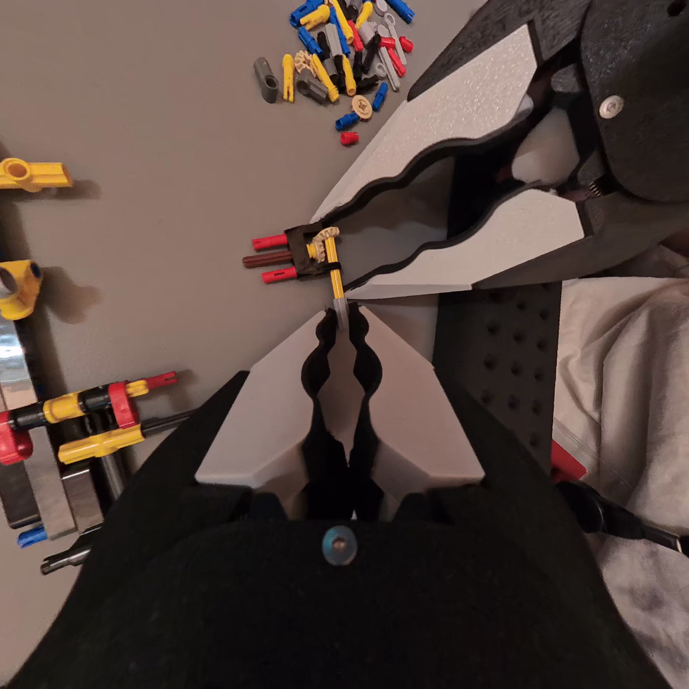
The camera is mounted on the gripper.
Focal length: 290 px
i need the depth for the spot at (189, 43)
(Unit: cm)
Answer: About 13 centimetres
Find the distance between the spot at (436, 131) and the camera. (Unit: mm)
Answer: About 111 millimetres
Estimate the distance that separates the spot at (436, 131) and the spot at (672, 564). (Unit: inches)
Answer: About 10 inches
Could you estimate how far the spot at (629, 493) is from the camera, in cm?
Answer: About 20 centimetres
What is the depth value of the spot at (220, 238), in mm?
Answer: About 133 millimetres
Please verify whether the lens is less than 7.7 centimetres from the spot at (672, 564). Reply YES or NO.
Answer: NO
